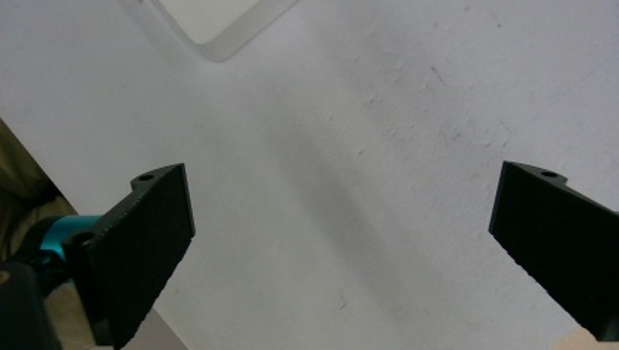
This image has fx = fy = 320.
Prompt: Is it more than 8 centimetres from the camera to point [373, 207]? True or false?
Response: True.

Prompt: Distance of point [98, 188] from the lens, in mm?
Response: Its depth is about 206 millimetres.

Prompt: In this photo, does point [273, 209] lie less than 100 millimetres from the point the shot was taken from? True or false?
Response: False.

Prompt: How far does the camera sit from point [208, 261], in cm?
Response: Estimated at 20 centimetres.

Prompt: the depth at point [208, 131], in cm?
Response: Roughly 20 centimetres.

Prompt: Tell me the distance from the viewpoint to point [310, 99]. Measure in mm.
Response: About 200 millimetres from the camera.

